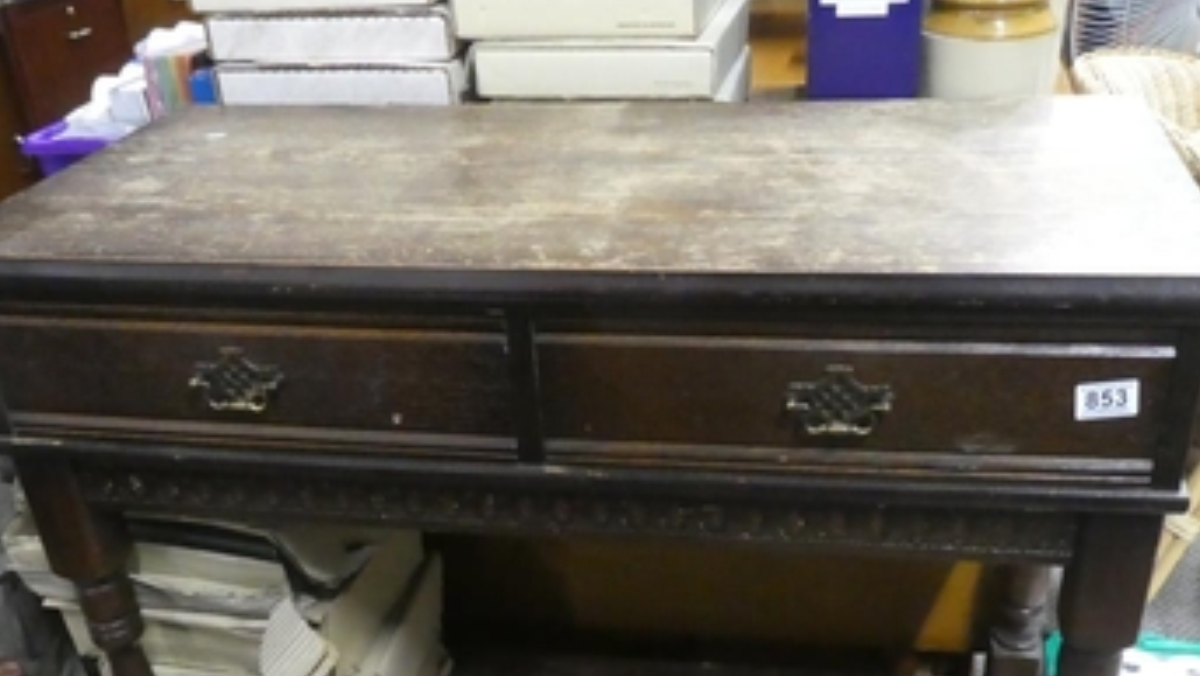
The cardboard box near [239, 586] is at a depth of 172.7cm.
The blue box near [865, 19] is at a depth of 181.7cm.
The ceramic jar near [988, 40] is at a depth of 178.8cm.
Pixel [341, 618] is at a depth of 177.1cm.
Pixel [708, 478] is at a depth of 142.8cm.
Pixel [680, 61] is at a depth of 179.6cm.
